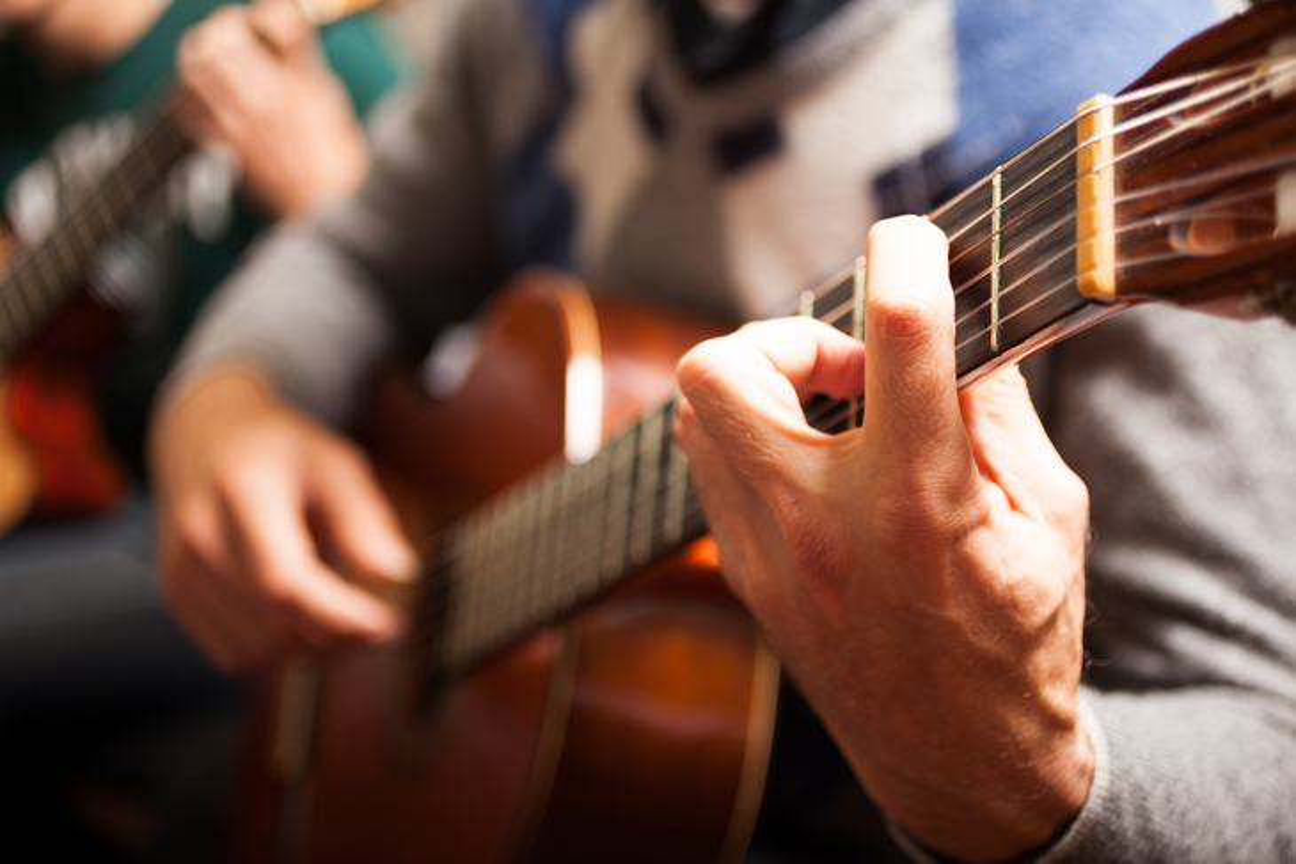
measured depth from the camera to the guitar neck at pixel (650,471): 44.8 cm
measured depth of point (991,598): 32.8 cm
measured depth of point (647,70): 62.5 cm
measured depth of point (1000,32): 46.4 cm
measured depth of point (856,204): 52.7 cm
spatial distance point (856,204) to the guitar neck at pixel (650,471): 15.9 cm
